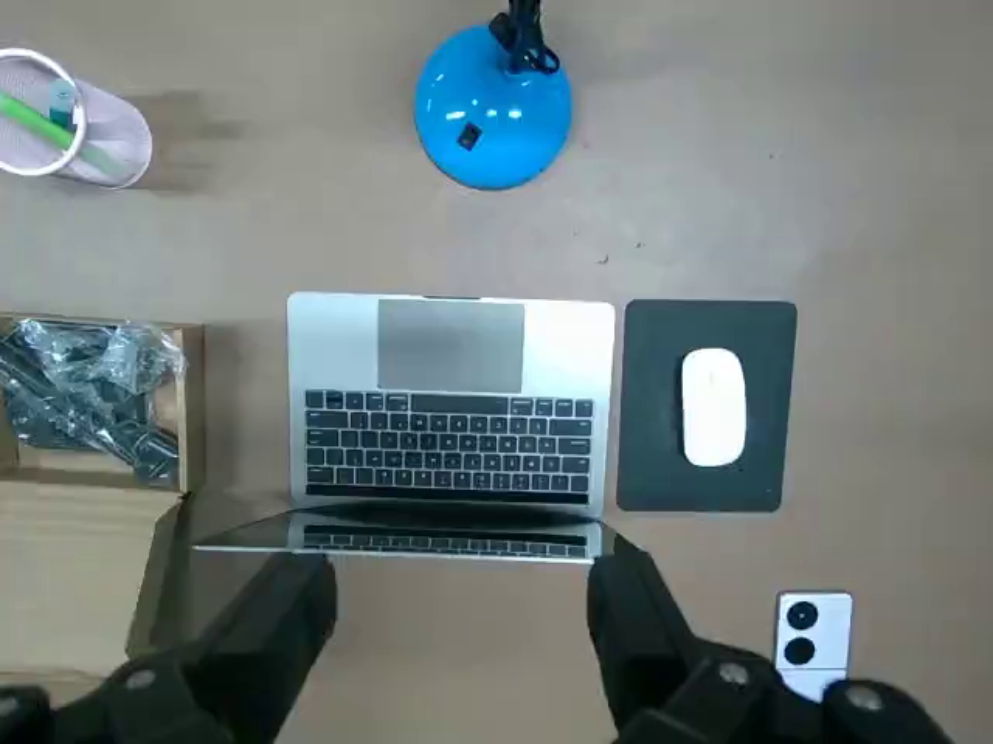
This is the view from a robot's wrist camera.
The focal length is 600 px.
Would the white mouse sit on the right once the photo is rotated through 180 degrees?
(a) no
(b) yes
(a)
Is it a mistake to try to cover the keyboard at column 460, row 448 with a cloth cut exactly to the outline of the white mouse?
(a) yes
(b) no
(a)
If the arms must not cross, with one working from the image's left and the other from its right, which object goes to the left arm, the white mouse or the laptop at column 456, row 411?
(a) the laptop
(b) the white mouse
(a)
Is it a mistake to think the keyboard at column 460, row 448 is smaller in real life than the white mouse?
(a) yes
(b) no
(a)
